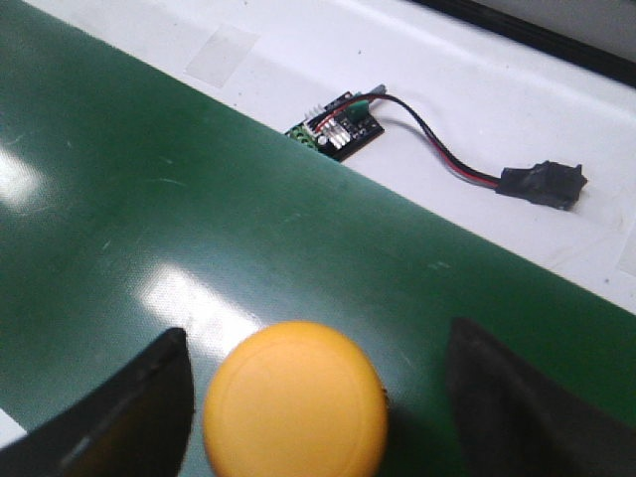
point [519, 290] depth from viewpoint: 18 centimetres
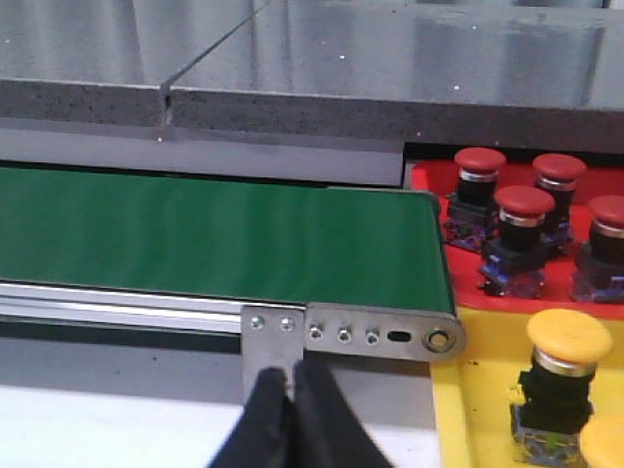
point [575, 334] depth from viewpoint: 32 centimetres
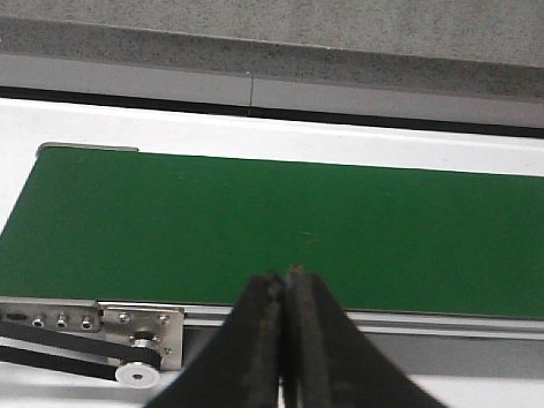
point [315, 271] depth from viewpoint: 39 centimetres
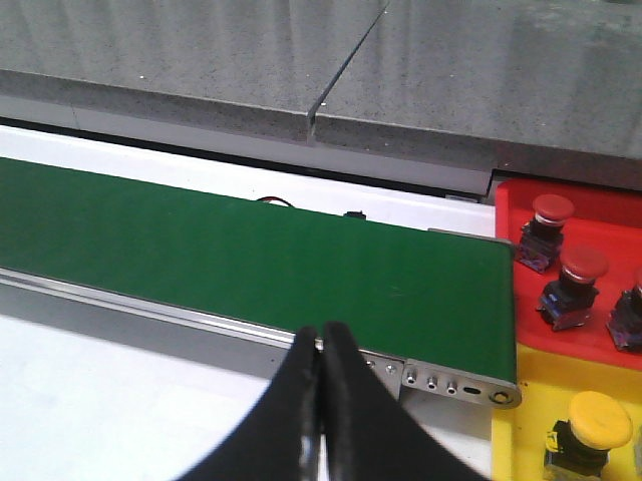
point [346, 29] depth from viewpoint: 83 centimetres
